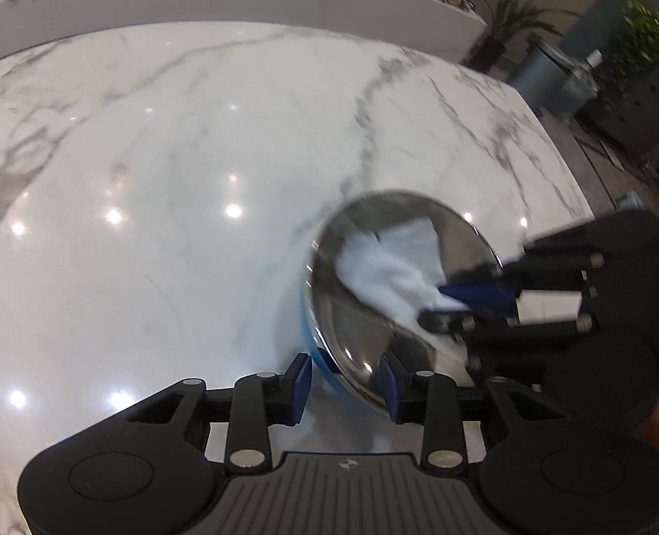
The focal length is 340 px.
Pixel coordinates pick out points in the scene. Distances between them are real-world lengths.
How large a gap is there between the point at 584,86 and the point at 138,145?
2276 millimetres

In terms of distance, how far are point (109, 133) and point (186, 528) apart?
0.982 ft

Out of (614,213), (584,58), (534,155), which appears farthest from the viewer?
(584,58)

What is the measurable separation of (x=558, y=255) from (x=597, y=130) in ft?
9.27

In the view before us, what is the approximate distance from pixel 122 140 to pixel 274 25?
28.1cm

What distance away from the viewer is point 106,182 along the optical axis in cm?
21.1

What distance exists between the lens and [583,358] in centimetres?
9.5

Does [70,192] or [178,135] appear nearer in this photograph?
[70,192]

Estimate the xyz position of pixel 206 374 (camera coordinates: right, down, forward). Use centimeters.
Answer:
(-7.3, 6.2, 18.2)

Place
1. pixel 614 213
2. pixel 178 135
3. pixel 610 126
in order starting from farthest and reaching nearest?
1. pixel 610 126
2. pixel 178 135
3. pixel 614 213

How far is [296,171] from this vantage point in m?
0.27

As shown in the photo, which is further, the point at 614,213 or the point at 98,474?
the point at 614,213

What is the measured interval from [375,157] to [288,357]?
0.650 feet

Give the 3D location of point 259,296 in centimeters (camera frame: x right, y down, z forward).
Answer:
(-4.5, 1.8, 21.3)

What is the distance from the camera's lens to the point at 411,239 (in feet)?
0.66

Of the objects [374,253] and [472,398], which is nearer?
[472,398]

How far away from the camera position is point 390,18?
44.07 inches

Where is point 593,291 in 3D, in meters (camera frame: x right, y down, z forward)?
(0.115, 0.009, 0.113)

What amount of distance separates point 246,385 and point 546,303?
0.32 metres

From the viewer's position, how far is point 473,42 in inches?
48.87

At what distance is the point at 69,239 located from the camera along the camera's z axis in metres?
0.18

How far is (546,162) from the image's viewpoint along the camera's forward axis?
433 mm

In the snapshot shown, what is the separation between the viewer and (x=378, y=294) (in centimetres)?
19.4
